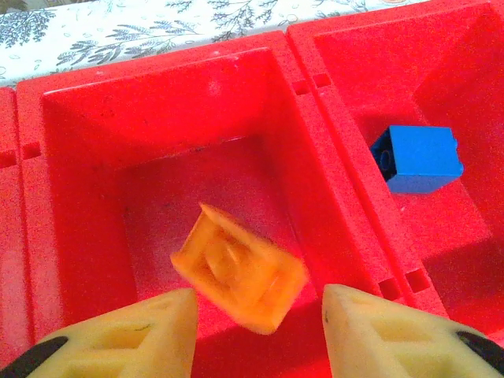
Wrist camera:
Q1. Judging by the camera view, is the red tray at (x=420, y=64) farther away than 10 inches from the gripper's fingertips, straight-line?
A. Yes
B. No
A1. B. No

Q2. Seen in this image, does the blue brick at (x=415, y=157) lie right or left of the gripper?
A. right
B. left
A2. A. right

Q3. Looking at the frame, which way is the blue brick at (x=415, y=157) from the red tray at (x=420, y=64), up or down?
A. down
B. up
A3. A. down

